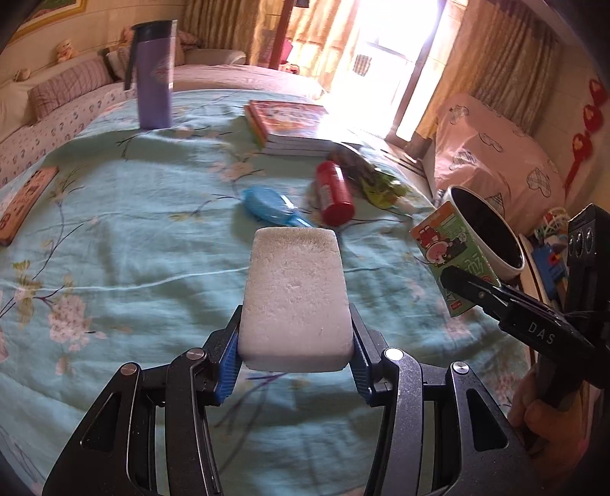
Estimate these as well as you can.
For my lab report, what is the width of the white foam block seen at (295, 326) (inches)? 1.8 in
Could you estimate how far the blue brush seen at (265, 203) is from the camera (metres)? 0.218 m
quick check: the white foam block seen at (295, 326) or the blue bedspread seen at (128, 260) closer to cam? the white foam block
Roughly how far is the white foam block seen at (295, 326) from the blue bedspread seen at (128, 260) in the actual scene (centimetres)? 15.6 cm
